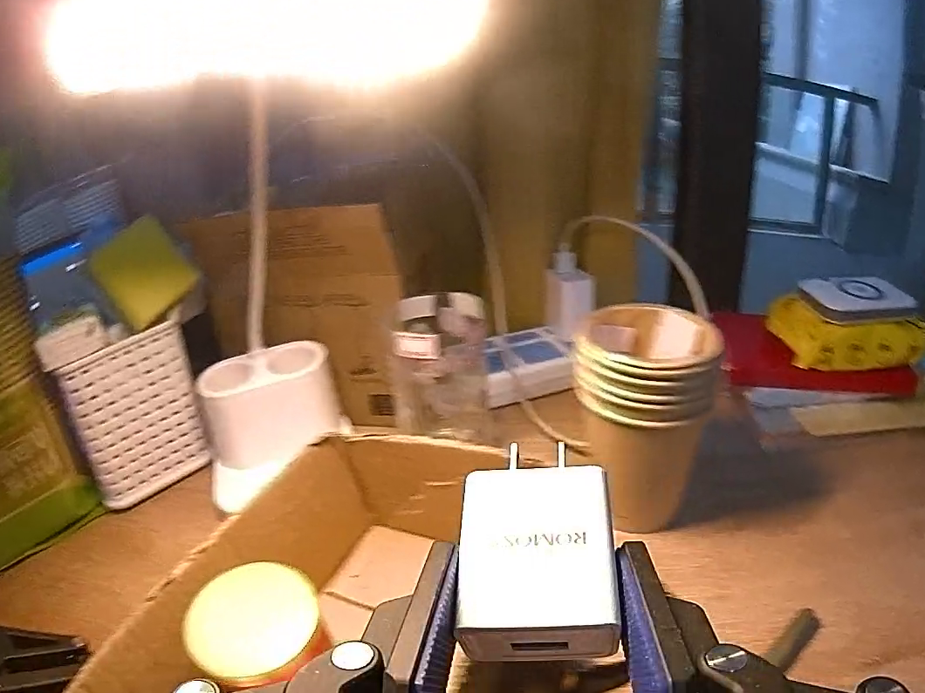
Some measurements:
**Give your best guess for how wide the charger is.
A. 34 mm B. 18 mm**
A.

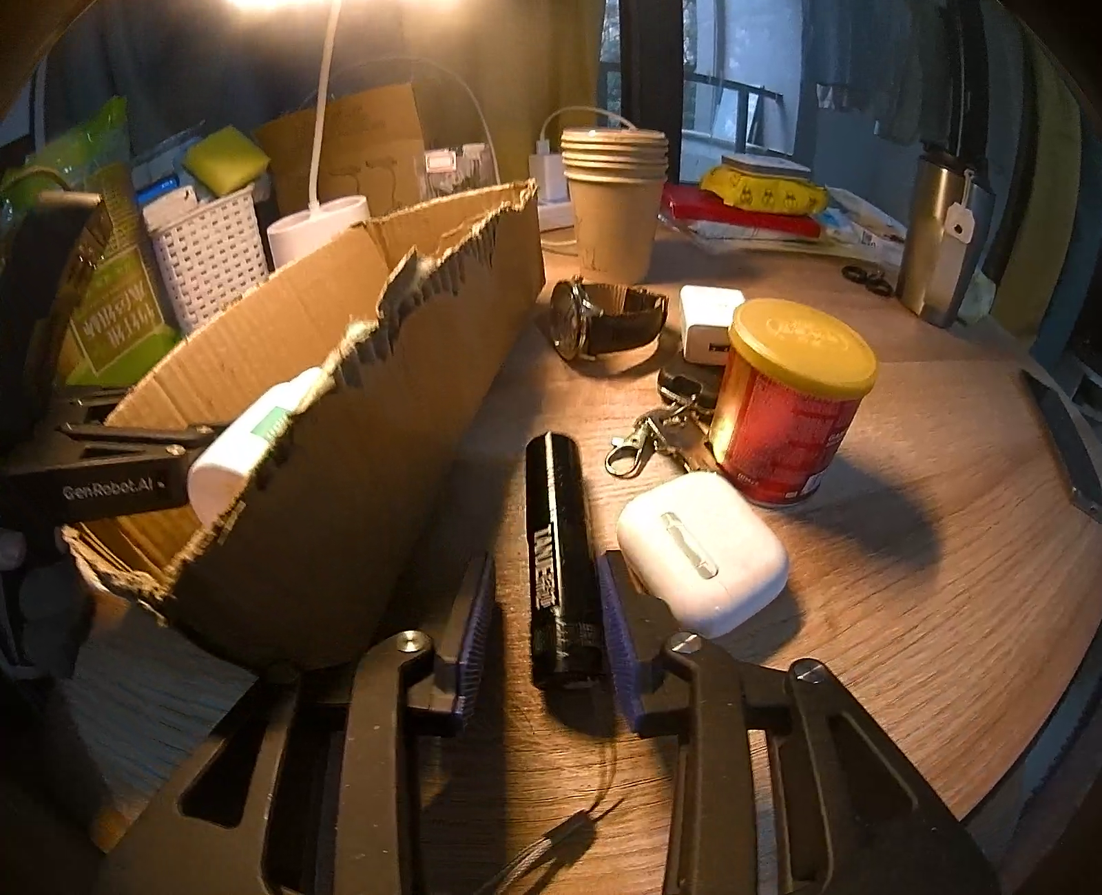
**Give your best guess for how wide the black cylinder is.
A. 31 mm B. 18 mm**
B.

